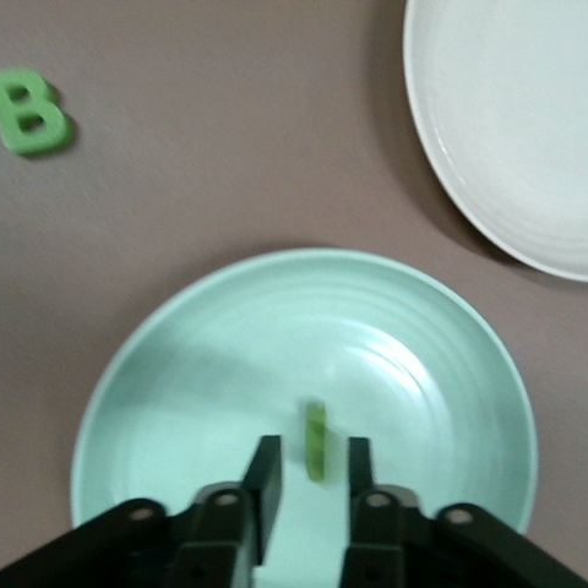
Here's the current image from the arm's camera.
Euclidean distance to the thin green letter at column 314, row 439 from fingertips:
5.0 cm
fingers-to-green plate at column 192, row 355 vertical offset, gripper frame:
up by 3.4 cm
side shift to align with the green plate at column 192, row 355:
left by 5.5 cm
